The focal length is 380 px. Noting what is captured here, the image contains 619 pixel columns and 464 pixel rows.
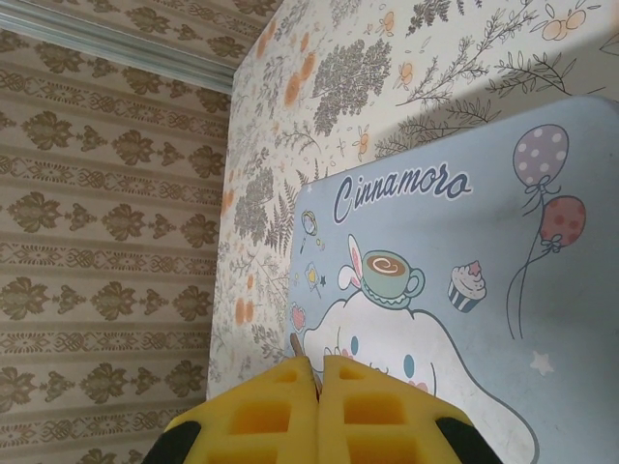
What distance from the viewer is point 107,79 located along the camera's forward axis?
2.269ft

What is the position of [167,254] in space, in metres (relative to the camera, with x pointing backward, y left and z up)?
(-0.717, 0.275, -0.044)

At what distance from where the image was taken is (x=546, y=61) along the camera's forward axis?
0.181 m

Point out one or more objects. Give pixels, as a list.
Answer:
- key (294, 341)

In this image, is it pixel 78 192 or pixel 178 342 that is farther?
pixel 178 342

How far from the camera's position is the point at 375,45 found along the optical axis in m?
0.311

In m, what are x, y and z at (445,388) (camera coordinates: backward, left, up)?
(-0.123, -0.044, -0.051)

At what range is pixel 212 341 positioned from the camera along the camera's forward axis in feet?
2.101

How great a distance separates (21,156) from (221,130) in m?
0.349

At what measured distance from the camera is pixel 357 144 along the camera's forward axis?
0.320 m

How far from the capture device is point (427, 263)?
135 mm

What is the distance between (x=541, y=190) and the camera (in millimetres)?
102

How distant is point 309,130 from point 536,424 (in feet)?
1.147

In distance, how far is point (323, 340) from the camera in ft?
0.630

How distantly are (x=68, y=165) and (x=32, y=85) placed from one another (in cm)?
14.4

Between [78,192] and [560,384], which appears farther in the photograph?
[78,192]

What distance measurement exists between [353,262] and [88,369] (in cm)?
65.4

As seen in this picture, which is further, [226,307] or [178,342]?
[178,342]
